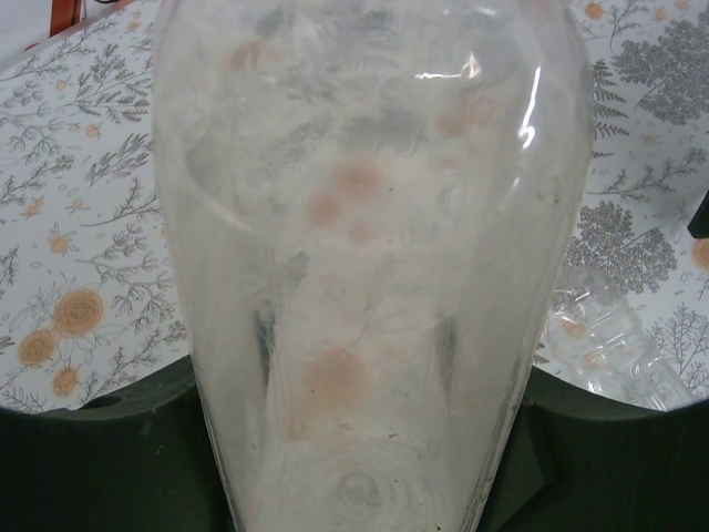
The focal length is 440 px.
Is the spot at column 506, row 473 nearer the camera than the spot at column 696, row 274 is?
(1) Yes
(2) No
(1)
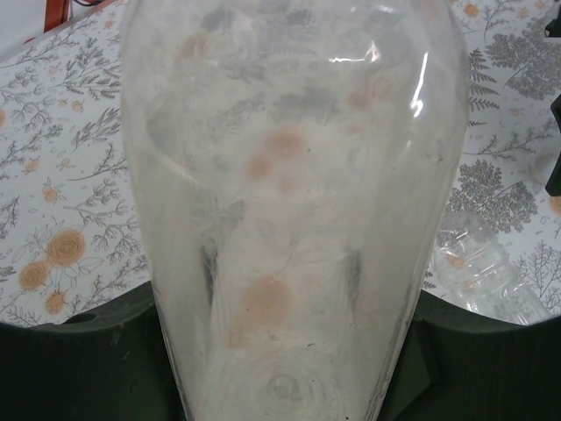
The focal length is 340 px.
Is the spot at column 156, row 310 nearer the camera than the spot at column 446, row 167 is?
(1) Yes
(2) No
(1)
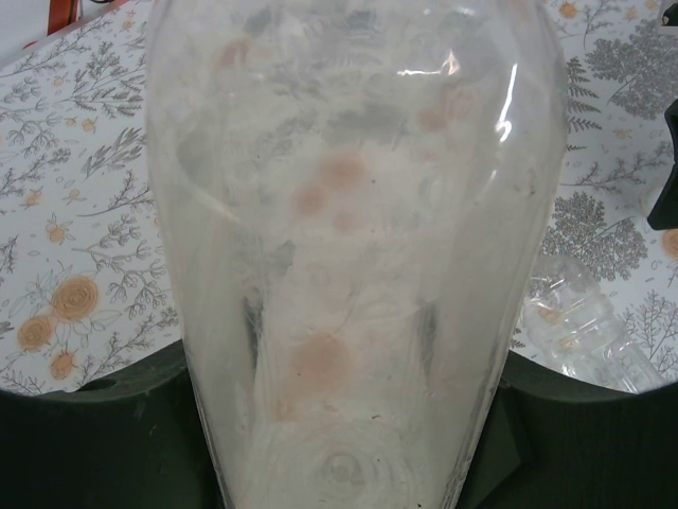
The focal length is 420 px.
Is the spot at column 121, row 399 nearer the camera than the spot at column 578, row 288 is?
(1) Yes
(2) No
(1)
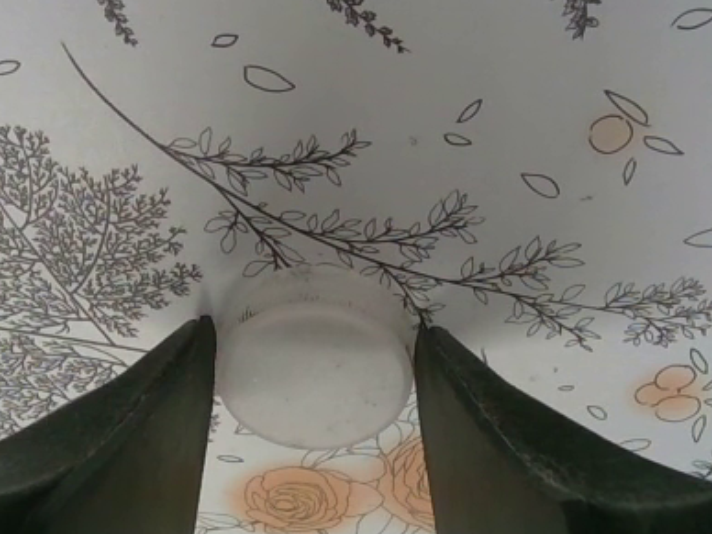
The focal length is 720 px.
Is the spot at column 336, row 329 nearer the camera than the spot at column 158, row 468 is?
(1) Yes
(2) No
(2)
